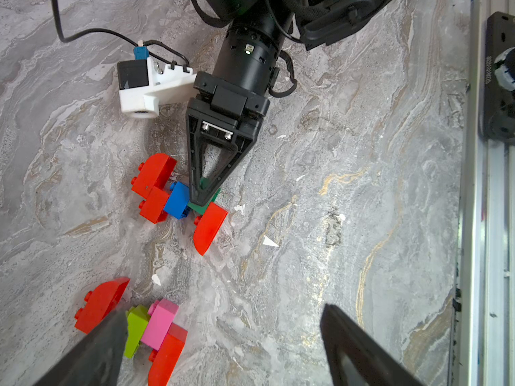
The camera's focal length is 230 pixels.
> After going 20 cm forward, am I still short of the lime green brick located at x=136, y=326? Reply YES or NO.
NO
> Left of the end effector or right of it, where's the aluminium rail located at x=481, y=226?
Right
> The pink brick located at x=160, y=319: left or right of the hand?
Left
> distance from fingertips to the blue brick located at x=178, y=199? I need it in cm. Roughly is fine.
15 cm
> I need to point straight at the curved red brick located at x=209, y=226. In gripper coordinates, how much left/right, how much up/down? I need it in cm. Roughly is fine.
Left by 2 cm, then down by 5 cm
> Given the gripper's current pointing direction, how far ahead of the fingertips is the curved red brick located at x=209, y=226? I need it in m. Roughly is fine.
0.12 m
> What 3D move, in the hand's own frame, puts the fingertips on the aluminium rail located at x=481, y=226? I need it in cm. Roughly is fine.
Right by 32 cm, then down by 8 cm, then forward by 17 cm
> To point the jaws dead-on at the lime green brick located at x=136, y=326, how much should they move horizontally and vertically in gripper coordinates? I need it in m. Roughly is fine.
Left by 0.08 m, then down by 0.11 m
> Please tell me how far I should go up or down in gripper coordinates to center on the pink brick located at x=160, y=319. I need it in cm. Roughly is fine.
Down by 11 cm
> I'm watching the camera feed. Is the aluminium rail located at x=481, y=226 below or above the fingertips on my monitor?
Above
